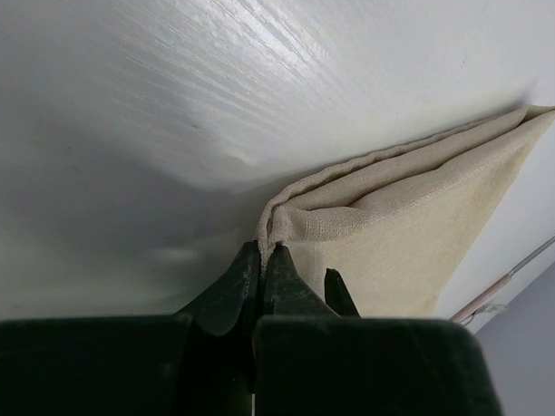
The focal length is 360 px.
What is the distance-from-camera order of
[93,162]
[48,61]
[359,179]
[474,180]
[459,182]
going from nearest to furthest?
[48,61] → [93,162] → [359,179] → [459,182] → [474,180]

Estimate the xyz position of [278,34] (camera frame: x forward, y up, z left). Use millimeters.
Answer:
(114, 55, 0)

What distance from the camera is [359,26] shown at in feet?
0.416

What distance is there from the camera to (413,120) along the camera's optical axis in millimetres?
176

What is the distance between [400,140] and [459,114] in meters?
0.043

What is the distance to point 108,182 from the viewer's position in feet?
0.378

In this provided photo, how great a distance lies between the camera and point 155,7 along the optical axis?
0.092m

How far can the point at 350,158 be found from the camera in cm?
17.0

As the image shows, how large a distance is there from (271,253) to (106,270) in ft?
0.215

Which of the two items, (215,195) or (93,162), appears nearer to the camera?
(93,162)

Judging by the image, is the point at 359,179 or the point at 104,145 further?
the point at 359,179

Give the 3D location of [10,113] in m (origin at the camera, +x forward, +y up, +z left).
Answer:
(0.090, 0.024, 0.068)

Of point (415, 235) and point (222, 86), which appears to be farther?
point (415, 235)

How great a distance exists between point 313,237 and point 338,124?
50 mm

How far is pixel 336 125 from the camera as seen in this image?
0.152 metres

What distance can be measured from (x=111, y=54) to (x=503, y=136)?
21.5 centimetres

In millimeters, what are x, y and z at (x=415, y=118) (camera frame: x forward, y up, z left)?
(177, 45, -69)

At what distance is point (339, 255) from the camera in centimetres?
20.9

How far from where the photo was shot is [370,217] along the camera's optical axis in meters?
0.171

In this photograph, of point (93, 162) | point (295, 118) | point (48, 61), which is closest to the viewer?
point (48, 61)

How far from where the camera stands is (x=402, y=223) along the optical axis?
0.746 feet

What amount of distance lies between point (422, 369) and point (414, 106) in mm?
162

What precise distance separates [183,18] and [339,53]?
0.192ft
